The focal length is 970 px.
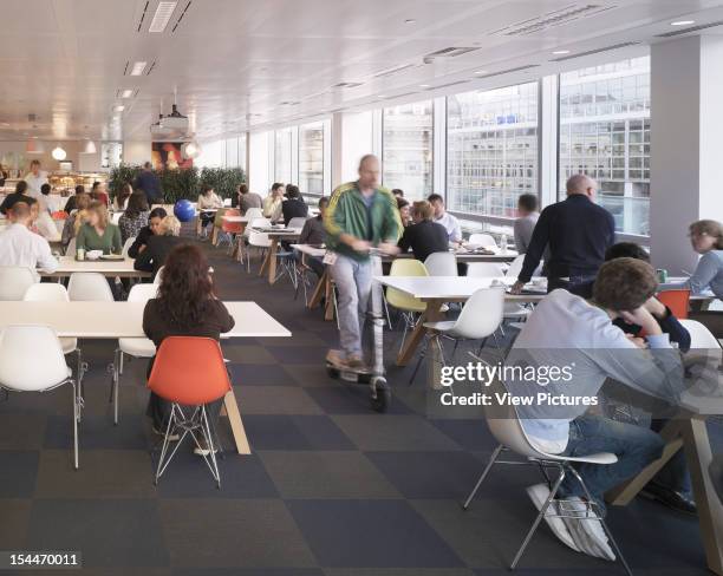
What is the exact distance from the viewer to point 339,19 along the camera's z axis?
7.84 meters

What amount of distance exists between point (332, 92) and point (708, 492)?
38.0ft

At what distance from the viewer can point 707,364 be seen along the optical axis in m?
4.21

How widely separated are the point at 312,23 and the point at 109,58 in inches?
140

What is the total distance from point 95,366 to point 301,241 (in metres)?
4.04

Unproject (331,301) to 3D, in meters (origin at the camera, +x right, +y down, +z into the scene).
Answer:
(-0.32, 0.14, 10.23)

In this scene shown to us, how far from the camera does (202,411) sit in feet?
16.6

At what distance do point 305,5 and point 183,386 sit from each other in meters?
3.67

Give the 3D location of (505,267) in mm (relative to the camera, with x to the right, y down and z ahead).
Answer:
(1454, -209, 9875)

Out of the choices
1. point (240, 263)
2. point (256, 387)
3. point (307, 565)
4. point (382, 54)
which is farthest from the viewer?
point (240, 263)

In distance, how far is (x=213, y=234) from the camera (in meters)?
20.0

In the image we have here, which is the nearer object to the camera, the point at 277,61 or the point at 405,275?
the point at 405,275

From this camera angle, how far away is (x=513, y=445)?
383cm

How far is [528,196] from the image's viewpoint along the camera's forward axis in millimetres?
9383

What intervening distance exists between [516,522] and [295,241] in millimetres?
9768

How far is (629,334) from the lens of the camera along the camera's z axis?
4449 millimetres

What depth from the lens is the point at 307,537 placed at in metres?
4.07

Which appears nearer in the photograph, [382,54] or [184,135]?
[382,54]

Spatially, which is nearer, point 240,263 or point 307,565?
point 307,565

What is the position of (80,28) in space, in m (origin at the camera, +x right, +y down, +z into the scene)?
(-2.45, -2.27, 8.52)

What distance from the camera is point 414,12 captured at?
750 cm

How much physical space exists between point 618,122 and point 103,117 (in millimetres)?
13417

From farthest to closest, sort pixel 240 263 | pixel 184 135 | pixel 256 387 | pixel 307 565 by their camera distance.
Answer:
pixel 184 135, pixel 240 263, pixel 256 387, pixel 307 565
